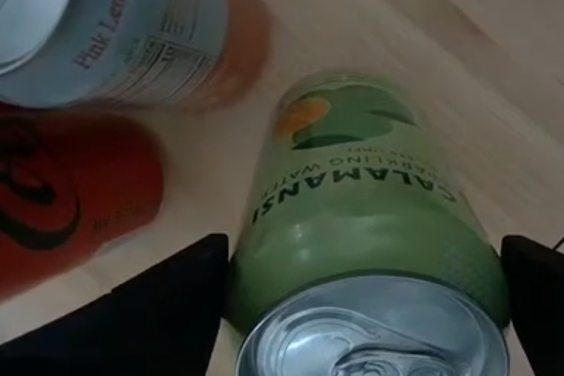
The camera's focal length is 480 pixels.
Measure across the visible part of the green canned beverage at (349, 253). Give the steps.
Actual span: about 5.4 cm
Endpoints: (236, 253), (495, 253)
Span in the image = 495 - 236 = 259 px
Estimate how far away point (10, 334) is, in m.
0.309
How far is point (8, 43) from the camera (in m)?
0.102
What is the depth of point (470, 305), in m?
0.088
